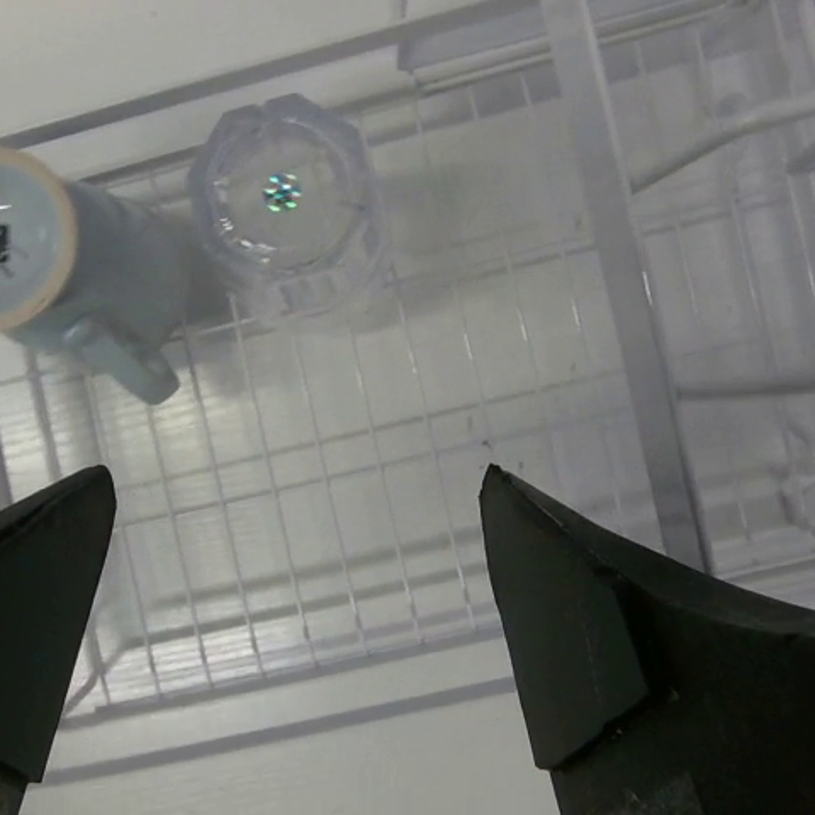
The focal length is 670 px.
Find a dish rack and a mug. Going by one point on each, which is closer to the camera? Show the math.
Dish rack: at (671, 170), depth ≈ 34.7 cm
Mug: at (16, 250), depth ≈ 23.7 cm
Depths: 23.7 < 34.7
Closer: mug
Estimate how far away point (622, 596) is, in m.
0.08
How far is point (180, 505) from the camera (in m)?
0.37
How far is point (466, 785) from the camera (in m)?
0.36
